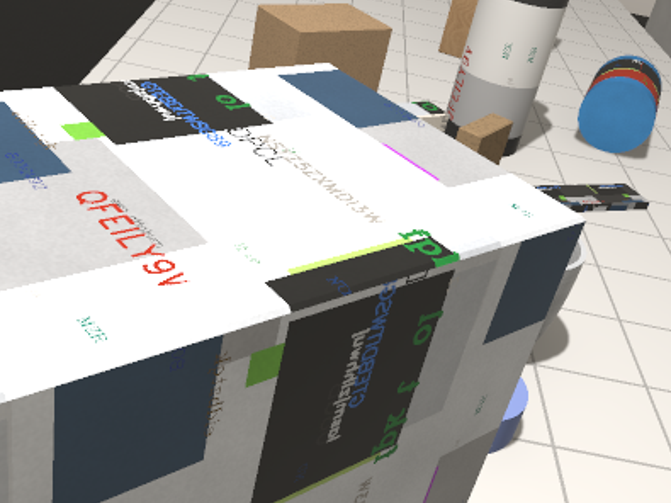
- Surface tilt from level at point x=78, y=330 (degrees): 0
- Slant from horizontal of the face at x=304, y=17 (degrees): 0
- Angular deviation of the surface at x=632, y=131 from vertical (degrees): 0
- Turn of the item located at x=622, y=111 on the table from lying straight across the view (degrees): 68
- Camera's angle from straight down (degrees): 59
